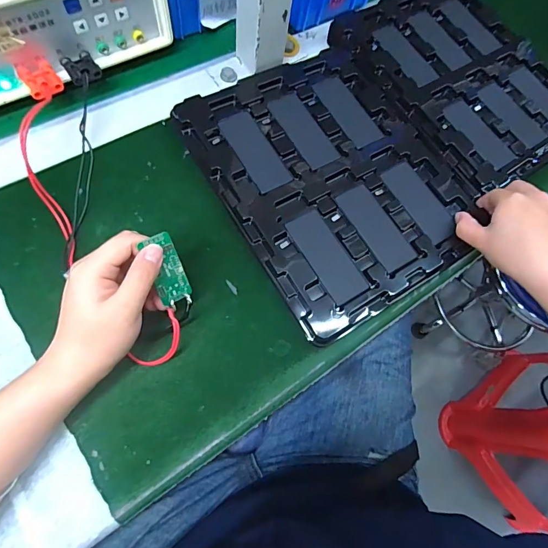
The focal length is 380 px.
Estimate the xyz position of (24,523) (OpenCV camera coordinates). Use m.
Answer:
(-0.174, 0.174, 0.284)

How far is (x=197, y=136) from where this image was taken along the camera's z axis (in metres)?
0.38

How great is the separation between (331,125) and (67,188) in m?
0.27

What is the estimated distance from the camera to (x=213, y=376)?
0.33 m

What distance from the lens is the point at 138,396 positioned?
0.32m

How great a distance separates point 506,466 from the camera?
1.11 metres

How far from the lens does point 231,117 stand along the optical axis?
387 millimetres

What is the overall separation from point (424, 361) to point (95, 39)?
1.14 metres

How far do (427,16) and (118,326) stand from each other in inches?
19.75

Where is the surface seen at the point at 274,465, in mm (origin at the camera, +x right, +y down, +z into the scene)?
(2, 243, 495)

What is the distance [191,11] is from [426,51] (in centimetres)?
27.7

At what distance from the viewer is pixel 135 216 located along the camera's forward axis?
0.37 meters

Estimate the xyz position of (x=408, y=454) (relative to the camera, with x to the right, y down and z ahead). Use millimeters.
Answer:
(192, 256, 545)

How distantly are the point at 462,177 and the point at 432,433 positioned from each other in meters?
0.98

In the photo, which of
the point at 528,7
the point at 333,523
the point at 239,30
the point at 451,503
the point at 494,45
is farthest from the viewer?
the point at 451,503

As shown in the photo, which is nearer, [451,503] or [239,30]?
[239,30]

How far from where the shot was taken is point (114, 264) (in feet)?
0.90

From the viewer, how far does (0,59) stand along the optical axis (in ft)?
1.14

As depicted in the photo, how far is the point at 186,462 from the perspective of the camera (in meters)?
0.30

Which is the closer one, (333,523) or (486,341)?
(333,523)

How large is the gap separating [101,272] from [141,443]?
0.14 meters

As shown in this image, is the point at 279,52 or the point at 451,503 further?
the point at 451,503

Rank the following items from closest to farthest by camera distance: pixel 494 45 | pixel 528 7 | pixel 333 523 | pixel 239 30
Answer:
1. pixel 333 523
2. pixel 239 30
3. pixel 494 45
4. pixel 528 7
